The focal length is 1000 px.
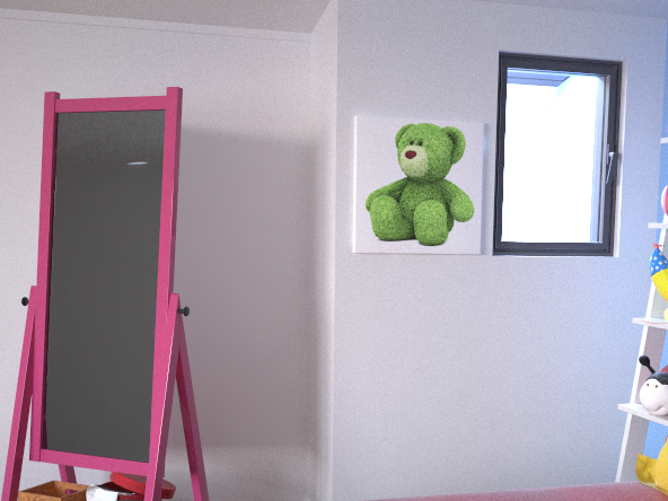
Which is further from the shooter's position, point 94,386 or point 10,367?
point 10,367

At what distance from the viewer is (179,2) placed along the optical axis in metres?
3.35

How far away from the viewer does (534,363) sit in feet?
11.5

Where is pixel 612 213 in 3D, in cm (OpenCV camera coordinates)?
(101, -13, 360)

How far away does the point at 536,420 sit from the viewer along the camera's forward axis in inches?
138

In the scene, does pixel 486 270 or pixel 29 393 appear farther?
pixel 486 270

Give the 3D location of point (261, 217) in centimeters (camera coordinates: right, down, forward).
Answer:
(-26, -11, 360)

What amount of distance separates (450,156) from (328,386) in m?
0.87

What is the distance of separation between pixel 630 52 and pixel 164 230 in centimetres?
176

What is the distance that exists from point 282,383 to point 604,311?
1.20 m

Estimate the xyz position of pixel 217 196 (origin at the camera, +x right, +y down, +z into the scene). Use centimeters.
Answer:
(-40, -18, 356)

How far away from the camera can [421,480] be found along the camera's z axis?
340 cm

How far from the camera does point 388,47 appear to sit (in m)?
3.32

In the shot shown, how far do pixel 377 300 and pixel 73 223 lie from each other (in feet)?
3.24

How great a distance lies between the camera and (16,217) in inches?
134

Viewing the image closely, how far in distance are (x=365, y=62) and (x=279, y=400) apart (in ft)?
4.05

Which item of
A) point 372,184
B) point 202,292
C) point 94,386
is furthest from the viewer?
point 202,292

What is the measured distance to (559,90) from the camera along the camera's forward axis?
3.55 metres

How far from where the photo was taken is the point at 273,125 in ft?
11.8

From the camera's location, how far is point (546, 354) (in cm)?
351

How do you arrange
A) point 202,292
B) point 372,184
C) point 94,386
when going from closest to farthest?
point 94,386 → point 372,184 → point 202,292

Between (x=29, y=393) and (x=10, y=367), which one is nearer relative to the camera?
(x=29, y=393)

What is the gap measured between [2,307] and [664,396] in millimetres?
2152
